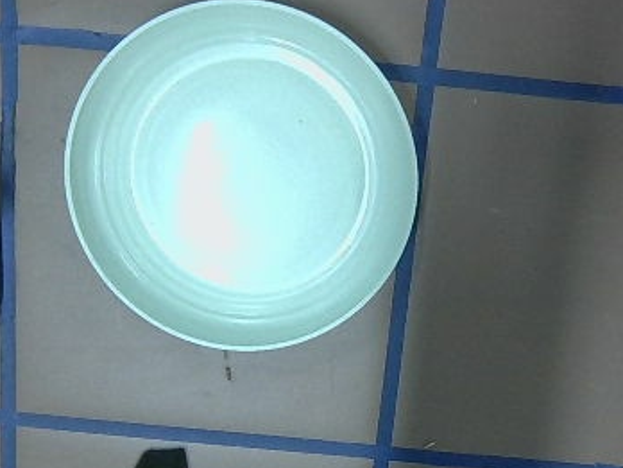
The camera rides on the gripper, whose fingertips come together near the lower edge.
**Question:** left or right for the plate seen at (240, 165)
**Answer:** Left

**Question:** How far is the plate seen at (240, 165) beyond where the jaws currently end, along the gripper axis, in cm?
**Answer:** 32.9 cm

